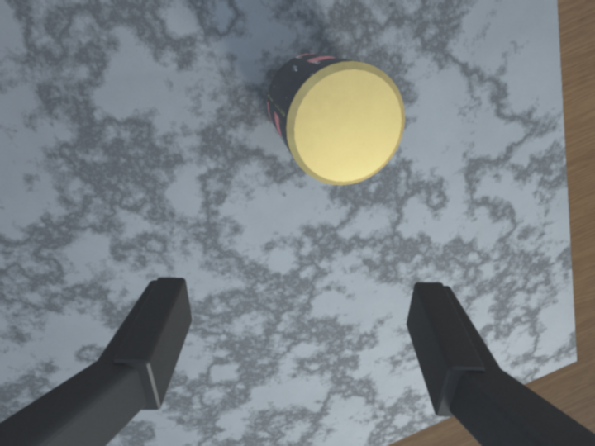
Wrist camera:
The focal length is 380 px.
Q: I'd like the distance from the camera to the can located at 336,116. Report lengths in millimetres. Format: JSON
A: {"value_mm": 222}
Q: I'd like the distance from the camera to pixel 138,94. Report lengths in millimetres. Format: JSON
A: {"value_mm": 298}
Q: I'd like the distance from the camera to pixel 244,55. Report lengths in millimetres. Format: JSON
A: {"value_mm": 299}
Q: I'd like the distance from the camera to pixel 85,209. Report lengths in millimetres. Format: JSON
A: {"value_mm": 329}
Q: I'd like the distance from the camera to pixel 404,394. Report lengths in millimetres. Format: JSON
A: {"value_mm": 517}
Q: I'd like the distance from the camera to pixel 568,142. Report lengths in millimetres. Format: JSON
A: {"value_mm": 1170}
